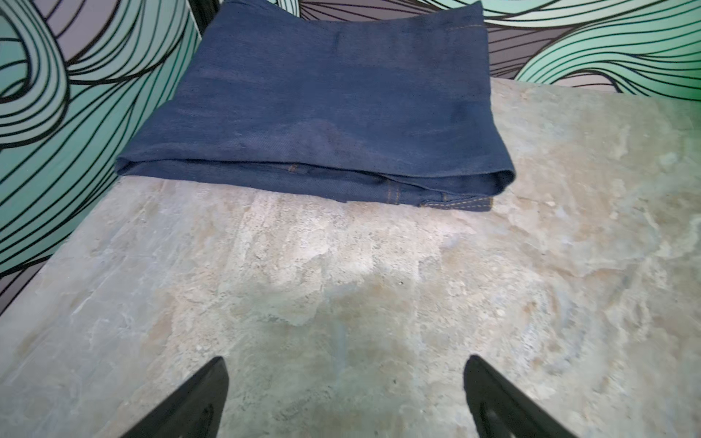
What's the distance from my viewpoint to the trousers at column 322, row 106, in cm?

25.5 cm

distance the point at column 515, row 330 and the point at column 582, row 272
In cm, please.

8.0 cm

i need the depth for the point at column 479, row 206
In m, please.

0.207 m

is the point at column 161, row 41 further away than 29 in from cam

no

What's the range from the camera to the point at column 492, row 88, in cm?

32.9 cm

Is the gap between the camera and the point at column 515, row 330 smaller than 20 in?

yes

